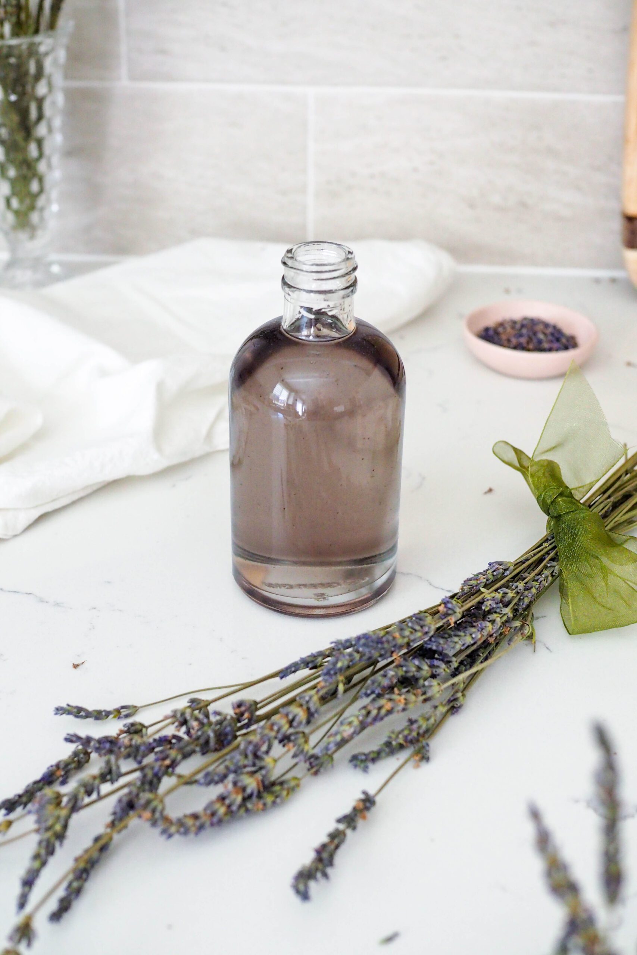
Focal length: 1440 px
Determine whether the pink ceramic bowl at (530, 357) or the glass bottle at (315, 445) is closer to the camera. Reply in plain English.
The glass bottle.
Compare point (454, 120) with point (264, 676): which one is closer to the camera? Reply in plain English.
point (264, 676)
If you stretched a string from the pink ceramic bowl at (530, 357) straight to the glass bottle at (315, 445), how long would it be (mm)? Roughly is fine. Reply in plain English.
That's roughly 236 mm.
Point (554, 729) vs point (242, 99): is the first one nearer the camera?
yep
